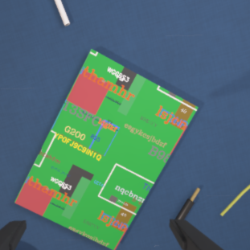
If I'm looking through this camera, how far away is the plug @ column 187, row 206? 0.280 meters.
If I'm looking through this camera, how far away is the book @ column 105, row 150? 0.256 meters.
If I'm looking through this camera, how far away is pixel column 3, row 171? 0.252 meters.
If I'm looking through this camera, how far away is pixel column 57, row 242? 0.271 meters.
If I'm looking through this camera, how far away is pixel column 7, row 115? 0.246 meters.
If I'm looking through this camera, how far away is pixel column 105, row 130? 0.254 meters.
